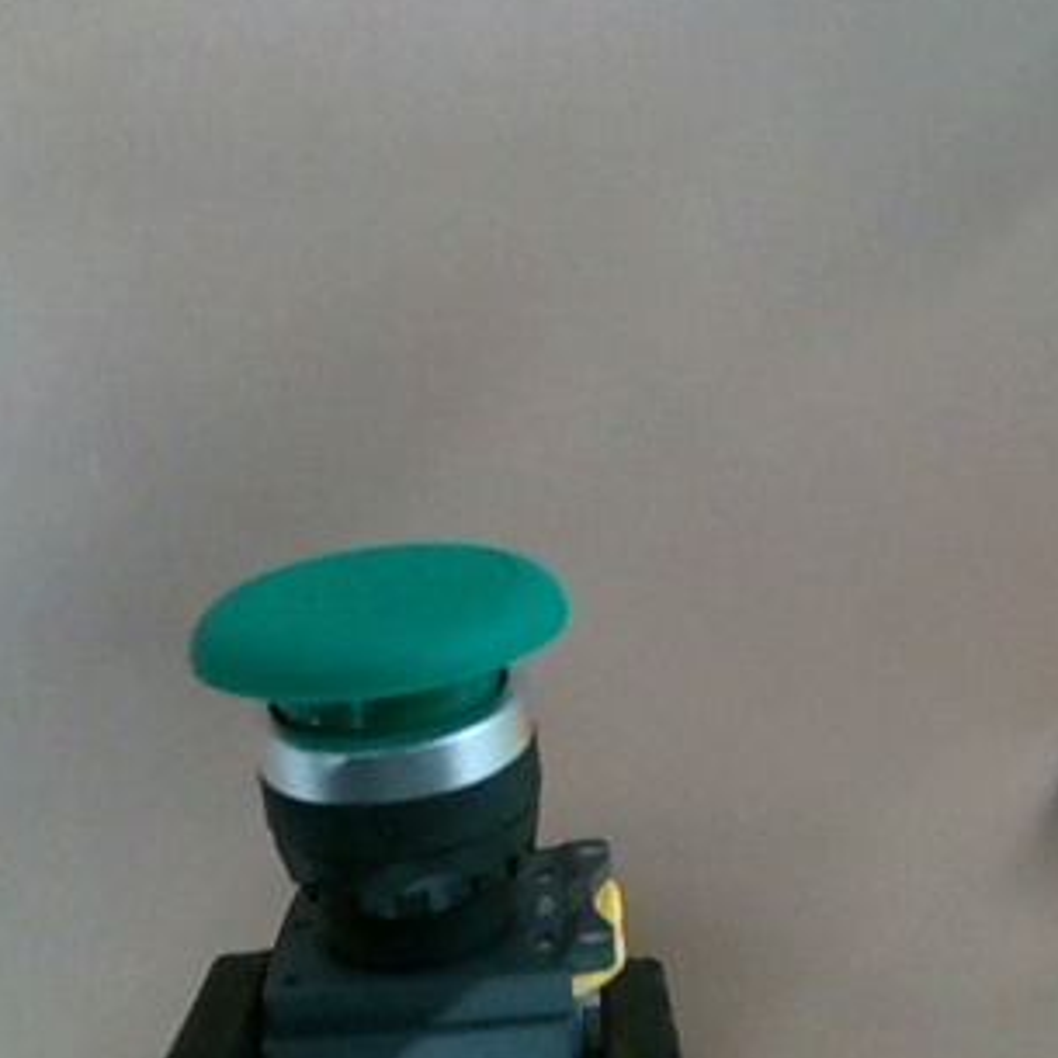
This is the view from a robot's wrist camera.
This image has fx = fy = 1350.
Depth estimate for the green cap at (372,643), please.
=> The z-distance from the camera to the green cap at (372,643) is 5.0 inches.
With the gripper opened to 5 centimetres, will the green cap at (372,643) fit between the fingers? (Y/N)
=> Y
